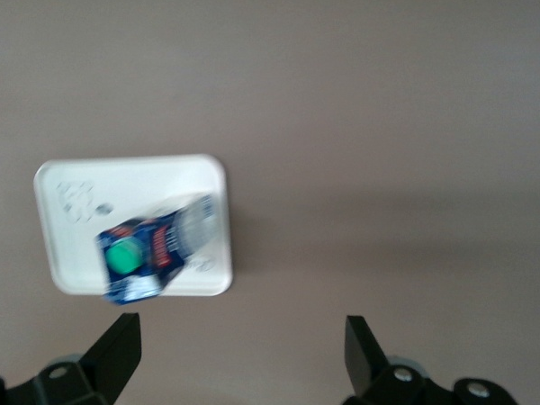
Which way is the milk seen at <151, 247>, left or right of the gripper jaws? left
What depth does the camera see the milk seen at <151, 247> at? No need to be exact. 14 inches
